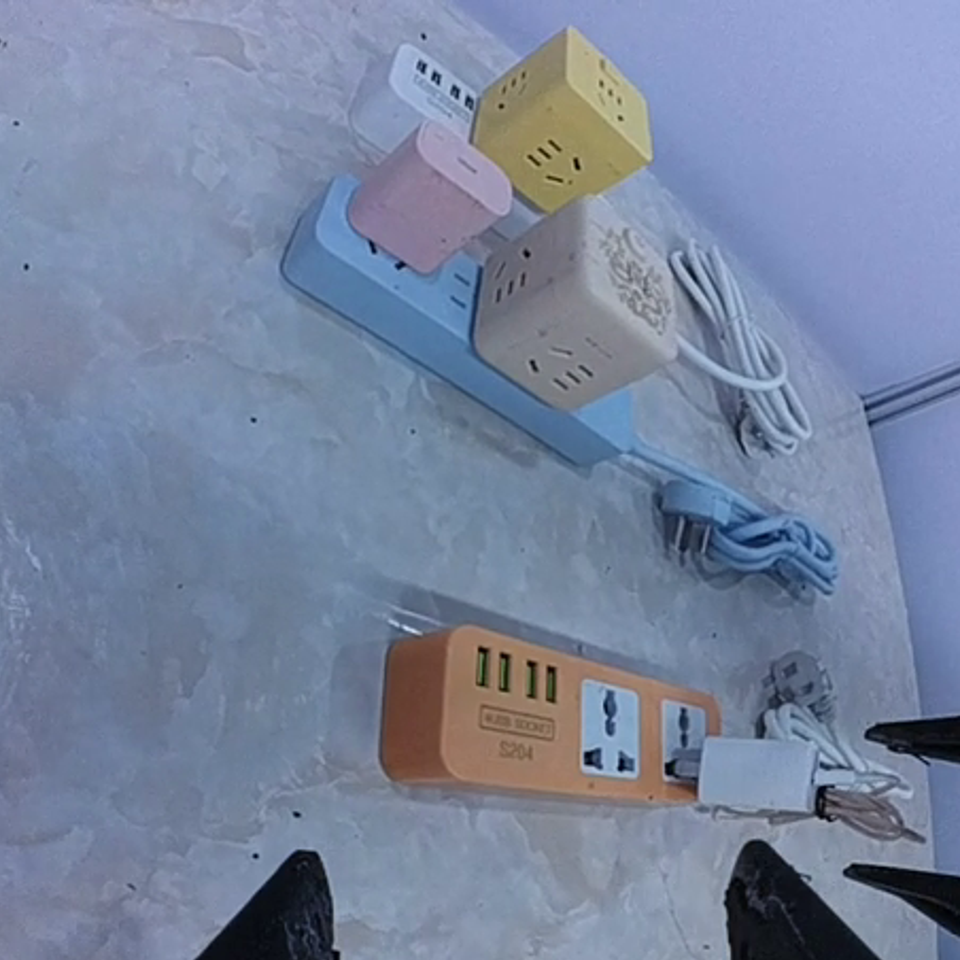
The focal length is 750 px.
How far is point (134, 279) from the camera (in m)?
0.210
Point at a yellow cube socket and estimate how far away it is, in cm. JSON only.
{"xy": [563, 122], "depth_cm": 29.4}
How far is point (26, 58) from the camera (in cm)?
19.2
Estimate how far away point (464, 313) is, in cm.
28.0
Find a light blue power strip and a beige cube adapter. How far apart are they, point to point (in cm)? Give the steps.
Light blue power strip: at (417, 313), depth ≈ 26.6 cm
Beige cube adapter: at (576, 296), depth ≈ 24.5 cm
Difference across the image ≈ 5.6 cm
Depth difference = 26.6 - 24.5 = 2.1 cm
Distance = √(difference across the image² + depth difference²) = √(5.6² + 2.1²) = 6.0 cm
